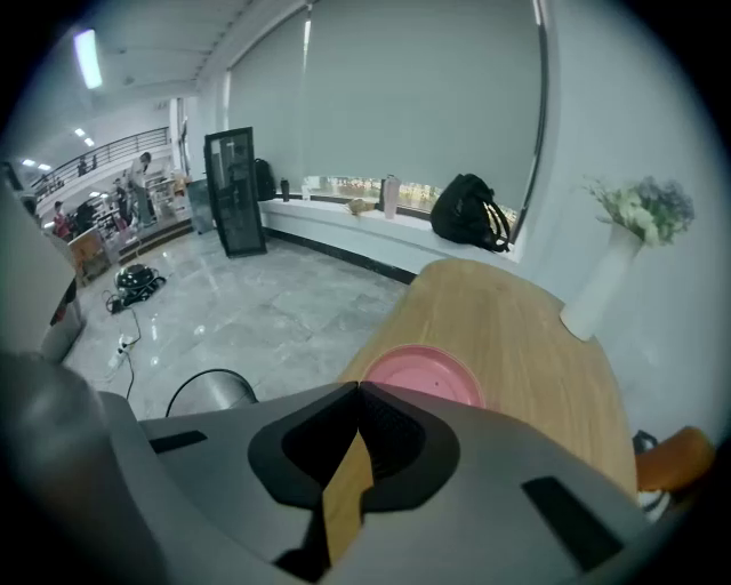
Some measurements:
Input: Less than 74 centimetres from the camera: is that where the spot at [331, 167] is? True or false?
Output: False
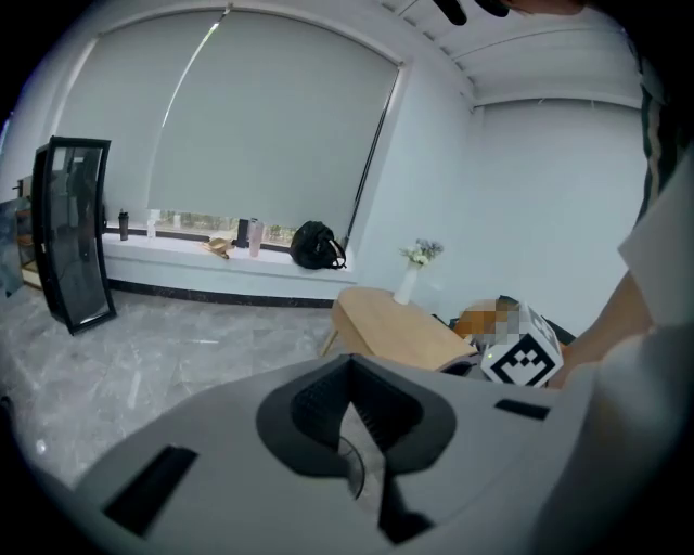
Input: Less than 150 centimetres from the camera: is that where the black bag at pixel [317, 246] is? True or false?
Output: True
